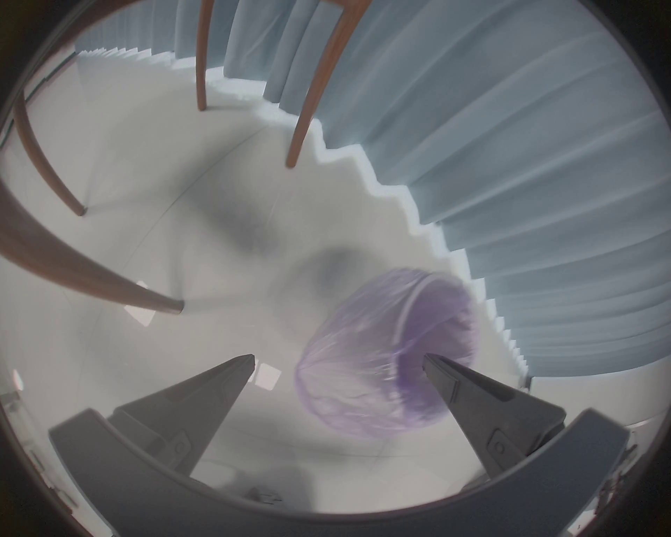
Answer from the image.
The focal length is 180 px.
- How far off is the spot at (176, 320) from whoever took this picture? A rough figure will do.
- 264 mm.
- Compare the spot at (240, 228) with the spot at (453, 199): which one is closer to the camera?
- The spot at (240, 228).
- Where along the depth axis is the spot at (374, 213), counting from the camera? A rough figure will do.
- 540 mm.
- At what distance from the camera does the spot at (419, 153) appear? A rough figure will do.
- 391 mm.
